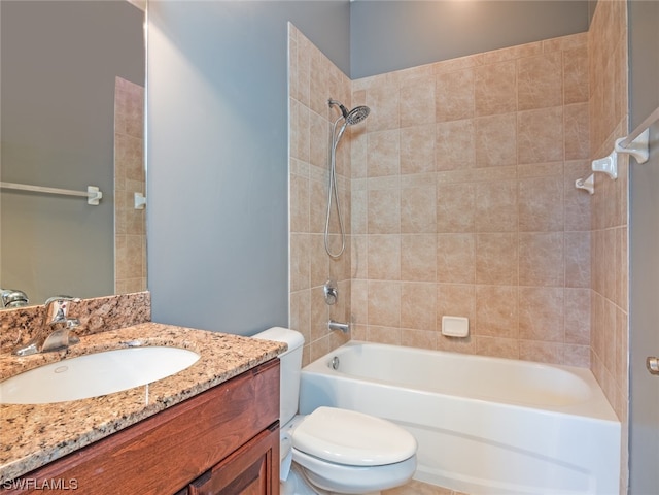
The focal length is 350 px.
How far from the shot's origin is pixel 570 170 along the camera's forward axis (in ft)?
6.41

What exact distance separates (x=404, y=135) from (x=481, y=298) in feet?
3.81

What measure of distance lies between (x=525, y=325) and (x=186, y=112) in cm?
209

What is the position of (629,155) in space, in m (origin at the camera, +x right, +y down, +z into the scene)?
(1.04, -0.32, 1.22)

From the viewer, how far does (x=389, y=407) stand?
5.46 feet

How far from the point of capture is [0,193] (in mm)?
834

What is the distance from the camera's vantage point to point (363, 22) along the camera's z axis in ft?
8.07

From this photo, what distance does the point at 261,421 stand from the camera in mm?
830

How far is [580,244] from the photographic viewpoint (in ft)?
6.37

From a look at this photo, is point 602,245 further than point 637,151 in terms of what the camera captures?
Yes

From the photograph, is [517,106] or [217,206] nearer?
[217,206]

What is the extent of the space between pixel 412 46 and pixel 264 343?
224 centimetres

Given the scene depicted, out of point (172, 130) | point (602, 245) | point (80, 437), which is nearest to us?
point (80, 437)

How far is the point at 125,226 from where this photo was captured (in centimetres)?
109

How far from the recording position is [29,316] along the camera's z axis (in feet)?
2.80

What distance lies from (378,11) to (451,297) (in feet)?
6.54

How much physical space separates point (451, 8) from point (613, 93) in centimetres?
123

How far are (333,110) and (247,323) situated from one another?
144 cm

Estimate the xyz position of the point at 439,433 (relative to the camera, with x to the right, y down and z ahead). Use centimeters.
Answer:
(50, 85, 160)

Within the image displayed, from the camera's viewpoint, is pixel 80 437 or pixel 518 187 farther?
pixel 518 187

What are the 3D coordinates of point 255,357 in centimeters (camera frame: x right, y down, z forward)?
(-17, 25, 81)

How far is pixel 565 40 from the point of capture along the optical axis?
1.97 m

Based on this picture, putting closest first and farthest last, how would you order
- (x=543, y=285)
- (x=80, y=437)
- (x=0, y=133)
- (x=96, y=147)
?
(x=80, y=437), (x=0, y=133), (x=96, y=147), (x=543, y=285)
